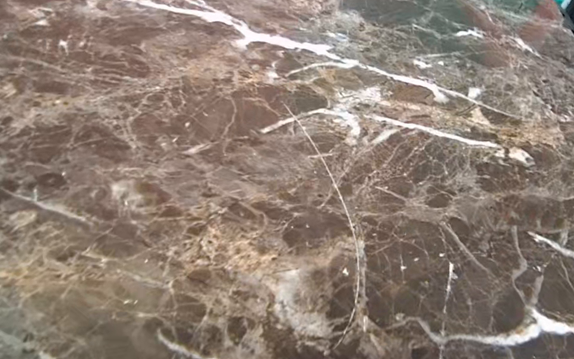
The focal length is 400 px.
**Question:** From the camera's point of view, is the surface at 88,180 or the surface at 438,80 farther away?
**Answer:** surface at 438,80

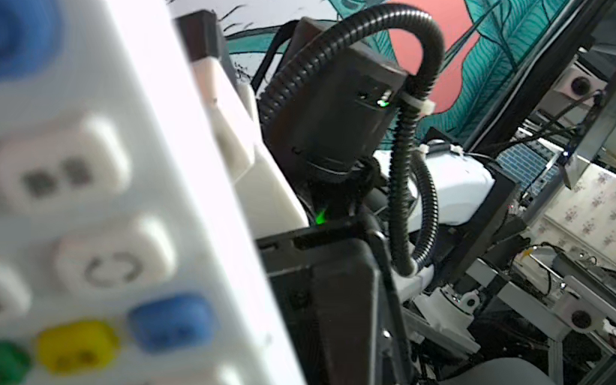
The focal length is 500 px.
**Question:** From the camera's point of view, is the surface at 447,321 or the surface at 372,61 farther away?
**Answer:** surface at 447,321

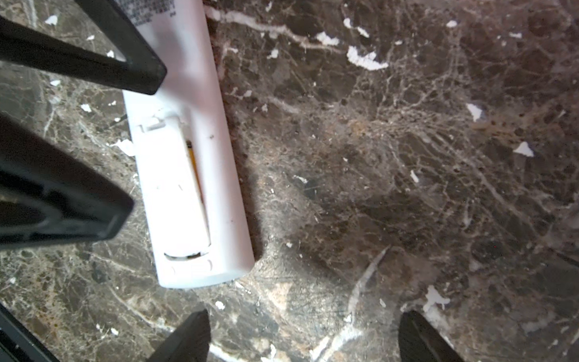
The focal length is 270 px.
**Question:** From the camera's point of view, is the surface at 62,27 or the surface at 333,216 farther away?
**Answer:** surface at 62,27

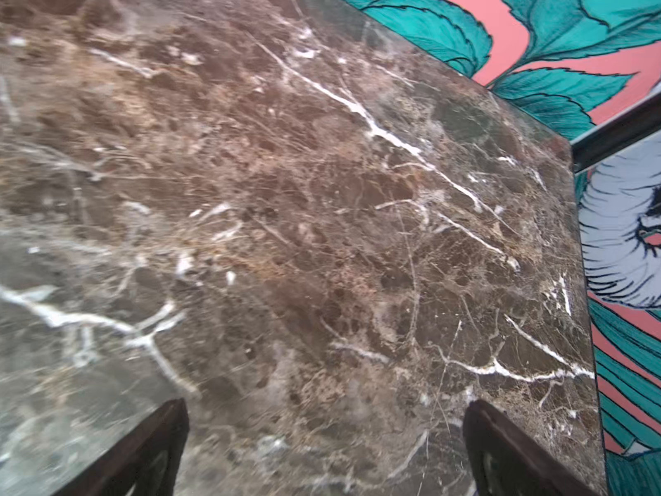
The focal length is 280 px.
**Question:** From the camera's point of view, is the surface at 632,370 or the surface at 193,310 farther away?
**Answer:** surface at 632,370

